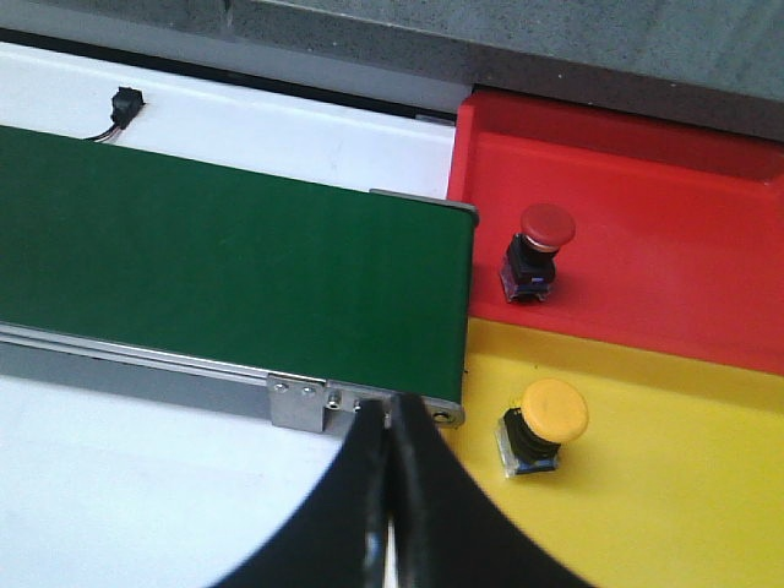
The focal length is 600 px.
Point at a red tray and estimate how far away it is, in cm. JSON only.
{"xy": [670, 268], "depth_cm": 49.9}
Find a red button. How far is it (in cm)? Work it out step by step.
Location: (545, 223)
Edges: (521, 226), (575, 226)
Size in pixels = 575 - 521 = 54 px
Actual size: about 3.7 cm
Distance from the camera = focal length * actual size / size in pixels = 600 * 3.7 / 54 = 41.1 cm
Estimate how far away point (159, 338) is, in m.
0.342
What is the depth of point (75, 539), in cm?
33.9
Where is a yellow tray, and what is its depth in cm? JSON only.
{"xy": [665, 496], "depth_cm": 38.7}
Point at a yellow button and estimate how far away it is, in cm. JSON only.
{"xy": [554, 409], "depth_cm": 33.4}
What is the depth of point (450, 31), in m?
0.505
